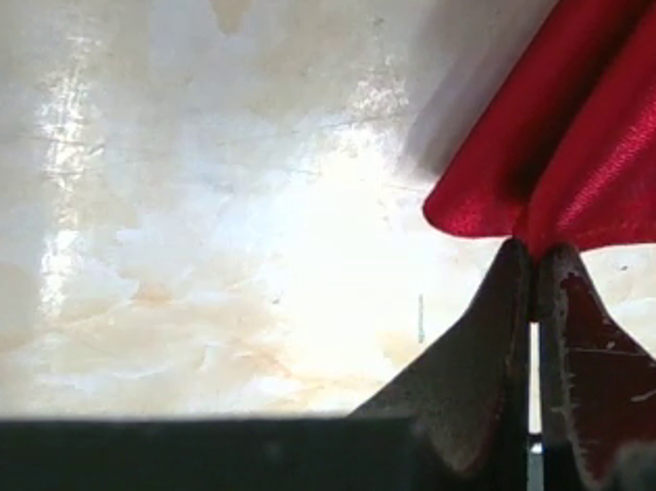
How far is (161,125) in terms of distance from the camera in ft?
0.487

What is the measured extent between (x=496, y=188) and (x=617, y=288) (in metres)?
0.065

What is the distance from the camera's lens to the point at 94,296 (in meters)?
0.179

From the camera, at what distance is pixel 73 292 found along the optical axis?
0.581 feet

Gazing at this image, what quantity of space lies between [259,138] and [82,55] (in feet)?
0.101

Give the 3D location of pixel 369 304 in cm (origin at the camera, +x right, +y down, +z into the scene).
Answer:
(1.0, 1.2, 19.8)

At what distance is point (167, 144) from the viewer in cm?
15.2

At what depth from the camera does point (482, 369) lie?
9.2cm

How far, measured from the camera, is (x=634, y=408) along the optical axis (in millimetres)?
78

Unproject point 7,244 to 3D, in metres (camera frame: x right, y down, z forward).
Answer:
(-0.051, -0.001, 0.165)

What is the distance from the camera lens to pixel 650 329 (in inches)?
9.15

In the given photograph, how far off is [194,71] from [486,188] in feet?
0.184

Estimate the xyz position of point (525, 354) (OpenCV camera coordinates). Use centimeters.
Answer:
(2.1, 1.2, 9.7)

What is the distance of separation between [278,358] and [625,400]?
13.3 centimetres

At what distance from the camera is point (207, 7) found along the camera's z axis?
13.2 centimetres

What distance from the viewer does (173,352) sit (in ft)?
0.650
